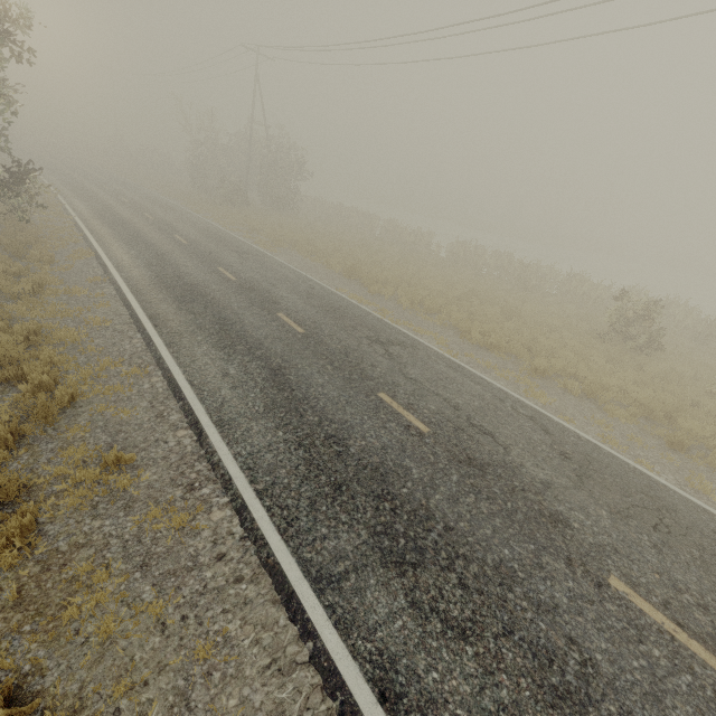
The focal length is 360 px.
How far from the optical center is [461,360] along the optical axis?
11203 mm

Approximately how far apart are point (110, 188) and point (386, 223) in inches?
887

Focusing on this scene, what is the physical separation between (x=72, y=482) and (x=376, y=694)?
16.1 ft

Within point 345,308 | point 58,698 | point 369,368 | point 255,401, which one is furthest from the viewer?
point 345,308

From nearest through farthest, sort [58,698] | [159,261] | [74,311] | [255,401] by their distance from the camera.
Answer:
[58,698]
[255,401]
[74,311]
[159,261]

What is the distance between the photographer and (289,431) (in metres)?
6.69

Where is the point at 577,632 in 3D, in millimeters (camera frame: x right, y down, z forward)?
(2634, 3291, 4289)

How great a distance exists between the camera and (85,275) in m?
12.4

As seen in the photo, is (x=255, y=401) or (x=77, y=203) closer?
(x=255, y=401)

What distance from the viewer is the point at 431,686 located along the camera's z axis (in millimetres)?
3660

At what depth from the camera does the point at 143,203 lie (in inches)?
997

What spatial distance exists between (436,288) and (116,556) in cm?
1618

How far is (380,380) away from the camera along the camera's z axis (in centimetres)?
878

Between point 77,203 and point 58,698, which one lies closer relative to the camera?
point 58,698

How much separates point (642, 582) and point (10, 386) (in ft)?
36.5

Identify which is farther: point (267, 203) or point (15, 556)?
point (267, 203)

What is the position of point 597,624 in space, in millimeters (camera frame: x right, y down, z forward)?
(2956, 3287, 4410)

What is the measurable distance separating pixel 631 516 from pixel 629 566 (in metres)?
1.25

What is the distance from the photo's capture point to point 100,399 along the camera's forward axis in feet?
22.7

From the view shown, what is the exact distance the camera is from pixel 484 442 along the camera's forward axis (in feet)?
23.9

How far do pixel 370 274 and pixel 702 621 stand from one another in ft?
48.4

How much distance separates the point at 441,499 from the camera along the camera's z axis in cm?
577
